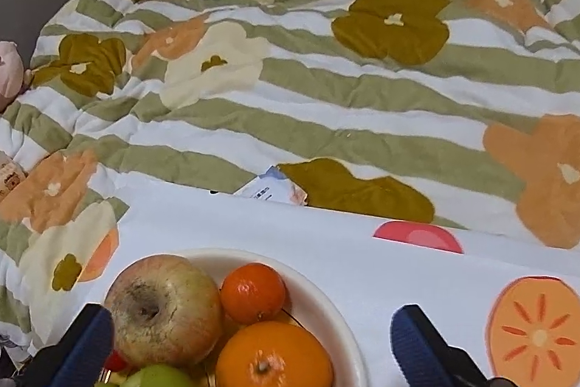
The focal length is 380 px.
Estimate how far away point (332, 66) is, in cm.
66.3
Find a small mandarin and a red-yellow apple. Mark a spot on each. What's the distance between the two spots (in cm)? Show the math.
Small mandarin: at (252, 292), depth ≈ 20.2 cm
Red-yellow apple: at (163, 309), depth ≈ 19.4 cm
Offset across the image ≈ 4.9 cm
Depth offset = 20.2 − 19.4 = 0.8 cm
Straight-line distance = √(offset across the image² + depth offset²) = √(4.9² + 0.8²) = 5.0 cm
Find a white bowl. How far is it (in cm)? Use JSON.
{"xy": [354, 358], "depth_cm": 17.8}
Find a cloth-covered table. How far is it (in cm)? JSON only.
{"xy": [461, 278], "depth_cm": 21.7}
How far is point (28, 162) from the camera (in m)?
0.76
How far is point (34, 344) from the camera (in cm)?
61.4
